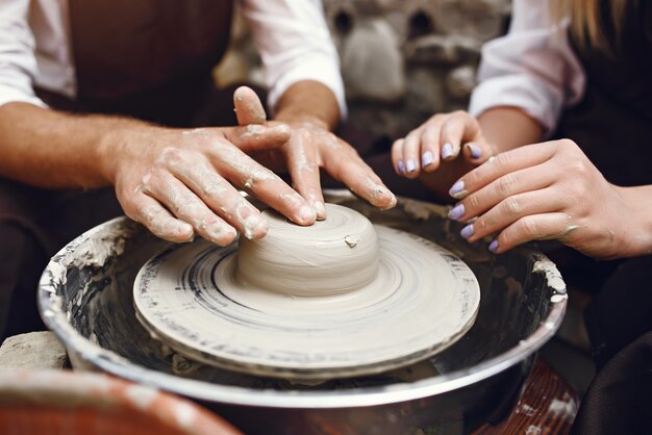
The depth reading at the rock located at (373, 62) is 193.7 cm.
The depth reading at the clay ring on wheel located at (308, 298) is 81.8 cm.
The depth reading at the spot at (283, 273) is 80.9 cm.
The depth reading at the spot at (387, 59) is 191.8 cm.
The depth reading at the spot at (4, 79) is 105.0 cm.
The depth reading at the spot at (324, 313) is 80.7 cm.
